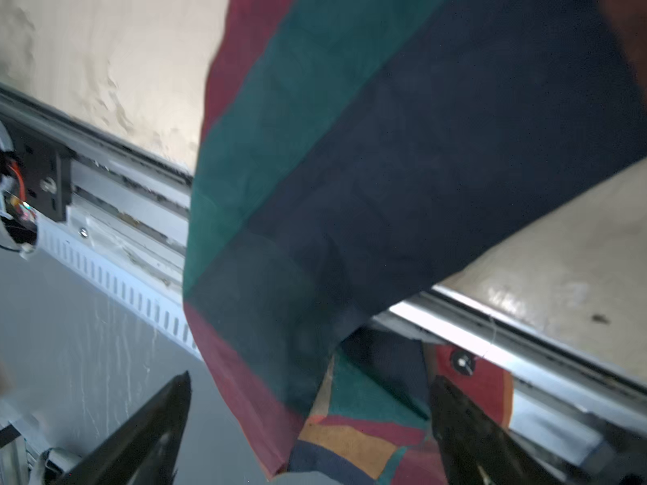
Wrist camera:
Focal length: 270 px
Q: What is the distance between the camera and point <633, 325>? Report lengths in cm.
A: Approx. 12.2 centimeters.
Q: What's the camera depth reading for point <91, 131>? Report lengths in cm.
A: Approx. 21.7 centimeters.
Q: For this image, determine the depth of point <616, 191>. Report lengths in cm.
A: Approx. 11.3 centimeters.
Q: Along the viewing direction, how far away is point <542, 44>? Report lengths in cm.
A: Approx. 10.9 centimeters.
Q: If I drew a straight line from point <424, 395> to point <130, 320>, how long would it be? Report lengths in cm.
A: Approx. 25.9 centimeters.
Q: Tell me how far into the scene point <130, 320> sits, measured from the camera. Report lengths in cm.
A: Approx. 25.1 centimeters.
